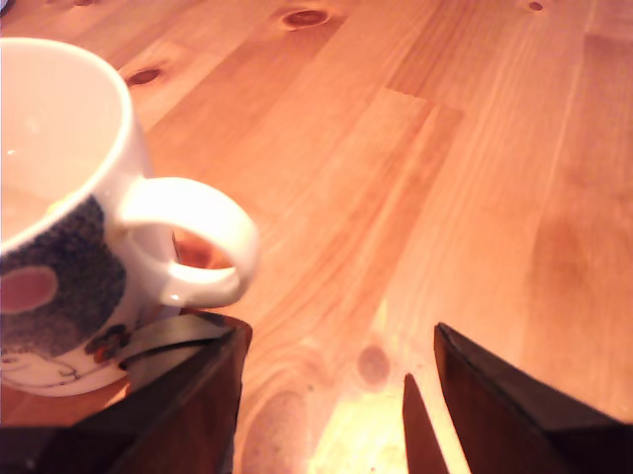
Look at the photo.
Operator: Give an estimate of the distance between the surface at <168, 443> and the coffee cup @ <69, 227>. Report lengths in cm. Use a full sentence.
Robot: The Euclidean distance from the surface at <168, 443> to the coffee cup @ <69, 227> measures 4.8cm.
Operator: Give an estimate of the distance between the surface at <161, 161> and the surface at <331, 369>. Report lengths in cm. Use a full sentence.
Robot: The Euclidean distance from the surface at <161, 161> to the surface at <331, 369> measures 12.7cm.
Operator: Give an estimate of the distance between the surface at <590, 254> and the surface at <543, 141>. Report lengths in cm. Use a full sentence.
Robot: The Euclidean distance from the surface at <590, 254> to the surface at <543, 141> measures 6.7cm.
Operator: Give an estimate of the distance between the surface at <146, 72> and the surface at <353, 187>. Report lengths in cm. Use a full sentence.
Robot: The Euclidean distance from the surface at <146, 72> to the surface at <353, 187> measures 14.0cm.
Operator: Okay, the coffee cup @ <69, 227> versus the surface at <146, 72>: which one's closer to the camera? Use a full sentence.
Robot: The nearer to the camera, of the coffee cup @ <69, 227> and the surface at <146, 72>, is the coffee cup @ <69, 227>.
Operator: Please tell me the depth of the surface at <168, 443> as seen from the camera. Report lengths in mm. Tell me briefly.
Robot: The surface at <168, 443> appears at a camera distance of 87mm.
